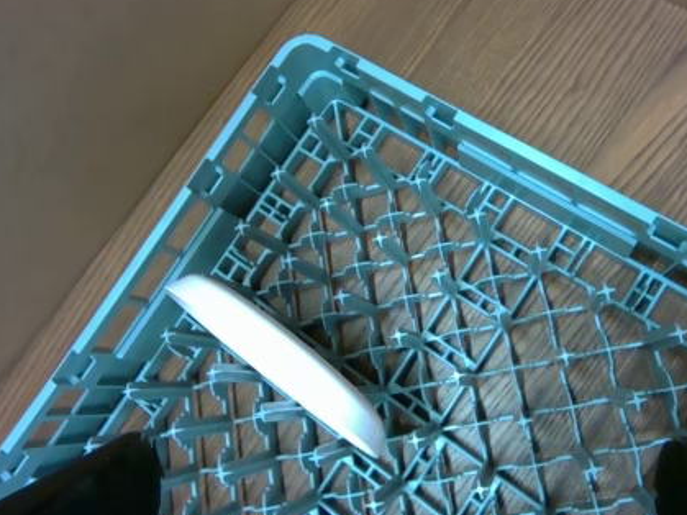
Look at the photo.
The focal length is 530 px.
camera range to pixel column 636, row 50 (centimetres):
46
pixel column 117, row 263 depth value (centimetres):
60
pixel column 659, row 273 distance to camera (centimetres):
40
